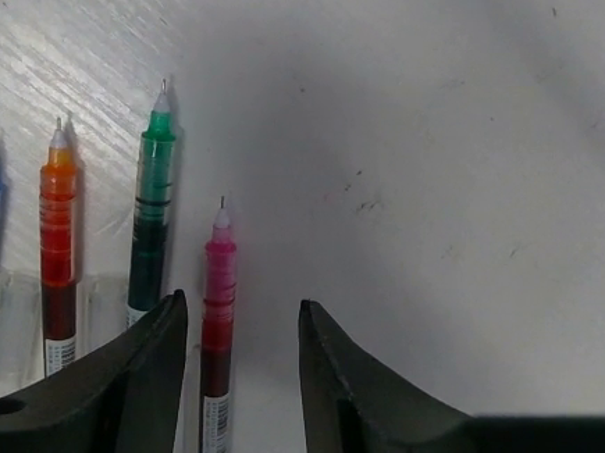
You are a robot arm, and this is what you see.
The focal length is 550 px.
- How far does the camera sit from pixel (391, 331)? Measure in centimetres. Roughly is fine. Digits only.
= 18
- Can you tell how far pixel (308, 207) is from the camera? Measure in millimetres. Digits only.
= 159
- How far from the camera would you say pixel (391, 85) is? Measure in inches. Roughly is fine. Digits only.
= 6
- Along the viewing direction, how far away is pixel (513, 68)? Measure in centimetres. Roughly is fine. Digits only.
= 15
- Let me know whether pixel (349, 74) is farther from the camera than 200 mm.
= no
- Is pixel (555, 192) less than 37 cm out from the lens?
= yes
